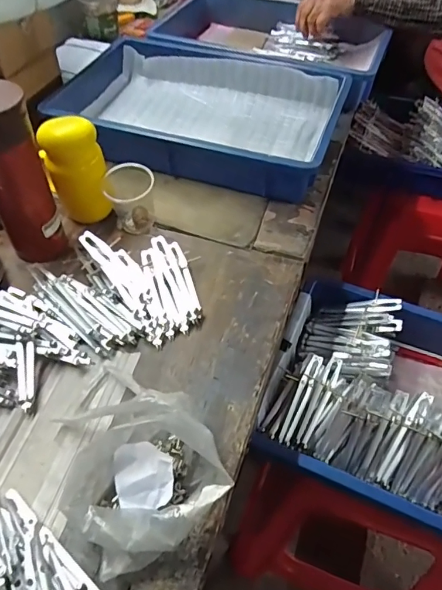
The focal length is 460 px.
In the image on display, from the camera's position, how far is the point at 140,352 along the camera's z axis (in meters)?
0.517

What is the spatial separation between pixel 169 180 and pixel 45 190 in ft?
0.663

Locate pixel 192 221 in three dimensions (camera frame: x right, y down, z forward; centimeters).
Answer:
(-3.9, -10.1, 64.3)

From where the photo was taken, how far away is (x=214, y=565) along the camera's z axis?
2.891ft

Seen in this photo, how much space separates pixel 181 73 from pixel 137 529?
76.9 centimetres

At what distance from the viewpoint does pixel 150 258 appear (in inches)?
22.76

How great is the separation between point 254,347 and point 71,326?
206mm

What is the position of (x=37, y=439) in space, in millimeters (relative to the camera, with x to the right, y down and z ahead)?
(-177, 140, 448)

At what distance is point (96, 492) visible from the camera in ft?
1.340

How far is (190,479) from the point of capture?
0.426m

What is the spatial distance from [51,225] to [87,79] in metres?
0.351

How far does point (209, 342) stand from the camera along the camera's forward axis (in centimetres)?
52.5

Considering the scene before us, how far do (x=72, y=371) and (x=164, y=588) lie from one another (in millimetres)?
229

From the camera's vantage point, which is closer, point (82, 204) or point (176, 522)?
point (176, 522)

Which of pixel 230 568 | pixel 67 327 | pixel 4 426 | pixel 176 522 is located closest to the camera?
pixel 176 522

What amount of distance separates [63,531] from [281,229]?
43.9 cm

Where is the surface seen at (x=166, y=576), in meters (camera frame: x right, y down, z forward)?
(-0.045, 0.229, 0.378)

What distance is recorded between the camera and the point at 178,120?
0.785 m

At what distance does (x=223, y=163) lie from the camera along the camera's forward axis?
26.34 inches

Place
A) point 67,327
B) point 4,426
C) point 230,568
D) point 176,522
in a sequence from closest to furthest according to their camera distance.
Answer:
point 176,522, point 4,426, point 67,327, point 230,568

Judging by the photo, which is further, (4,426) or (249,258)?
(249,258)

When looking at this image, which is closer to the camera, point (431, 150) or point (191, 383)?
point (191, 383)

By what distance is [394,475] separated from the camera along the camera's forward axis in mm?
531
